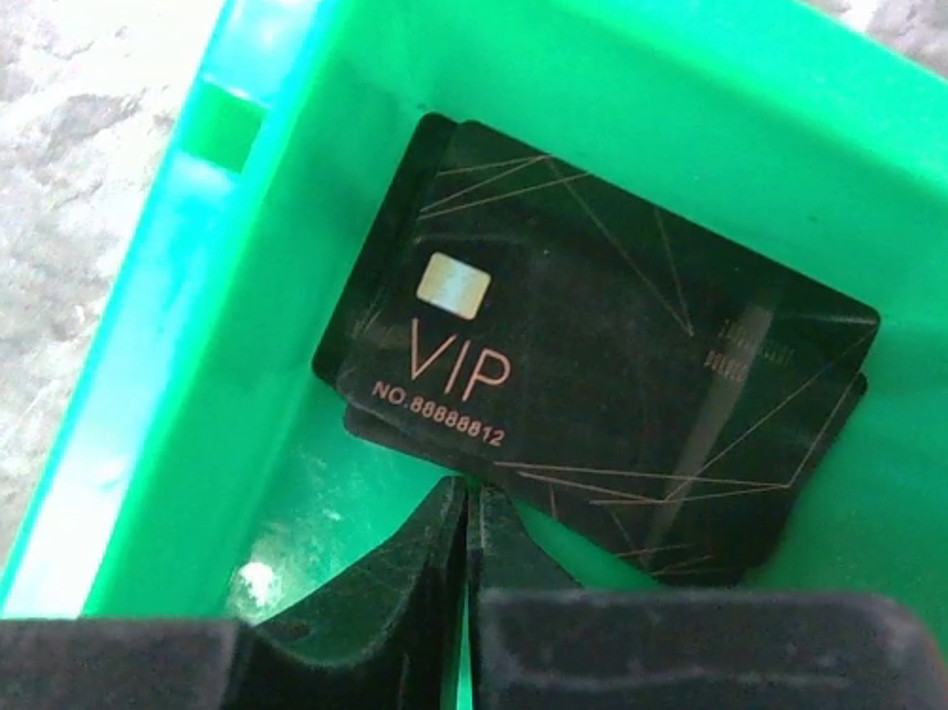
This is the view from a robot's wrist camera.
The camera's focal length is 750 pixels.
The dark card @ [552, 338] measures 57 mm across.
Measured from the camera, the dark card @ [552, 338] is 134 mm away.
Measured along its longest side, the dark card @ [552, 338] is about 92 mm.
